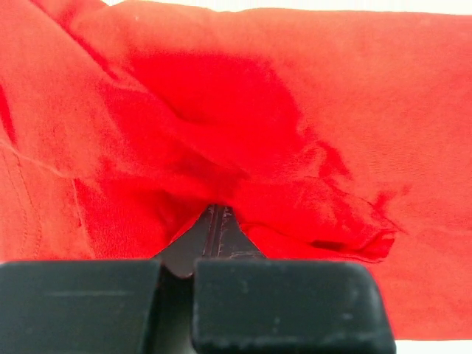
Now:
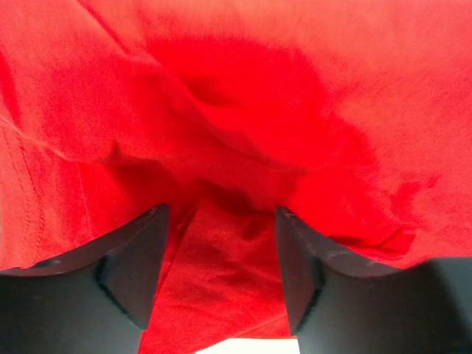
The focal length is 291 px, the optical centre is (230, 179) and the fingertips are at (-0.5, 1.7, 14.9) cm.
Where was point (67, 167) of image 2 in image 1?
[63, 183]
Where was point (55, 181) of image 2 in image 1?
[52, 196]
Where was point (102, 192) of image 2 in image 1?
[97, 206]
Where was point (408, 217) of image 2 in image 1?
[387, 222]
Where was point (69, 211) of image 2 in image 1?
[65, 223]
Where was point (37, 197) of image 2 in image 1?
[35, 210]
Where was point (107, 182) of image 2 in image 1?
[100, 196]
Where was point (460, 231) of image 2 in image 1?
[437, 234]
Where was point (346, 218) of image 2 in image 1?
[328, 225]
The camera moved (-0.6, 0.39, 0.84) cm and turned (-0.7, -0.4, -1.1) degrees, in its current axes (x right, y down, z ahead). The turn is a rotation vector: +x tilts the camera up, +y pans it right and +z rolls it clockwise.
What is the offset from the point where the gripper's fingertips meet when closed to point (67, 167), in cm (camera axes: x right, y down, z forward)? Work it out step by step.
Same point in image 1: (63, 183)
Lens distortion: small
Without the rotation = (63, 183) rotated by (0.7, 0.4, 1.1) degrees = (66, 176)
Parallax in y = 176 - 167 = 9 px, too small to triangulate
Estimated depth ~ 13.9 cm
Right of the camera = (x - centre x) * depth / focal length = (67 - 230) * 13.9 / 291 = -7.8 cm
Down from the camera = (y - centre y) * depth / focal length = (167 - 179) * 13.9 / 291 = -0.6 cm
From the fingertips = (right, down, depth) - fingertips = (-7.8, -0.6, 13.9) - (-0.5, 1.7, 14.9) = (-7.3, -2.3, -1.0) cm
Would the fingertips close on that exact spot? no
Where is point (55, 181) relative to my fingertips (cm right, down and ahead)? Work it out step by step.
Same point in image 1: (52, 196)
Lens distortion: small
Without the rotation = (52, 196) rotated by (0.7, 0.4, 1.1) degrees = (55, 189)
Parallax in y = 189 - 181 = 8 px, too small to triangulate
Estimated depth ~ 14.5 cm
Right of the camera = (x - centre x) * depth / focal length = (55 - 230) * 14.5 / 291 = -8.7 cm
Down from the camera = (y - centre y) * depth / focal length = (181 - 179) * 14.5 / 291 = 0.1 cm
From the fingertips = (right, down, depth) - fingertips = (-8.7, 0.1, 14.5) - (-0.5, 1.7, 14.9) = (-8.2, -1.6, -0.4) cm
Would the fingertips close on that exact spot? no
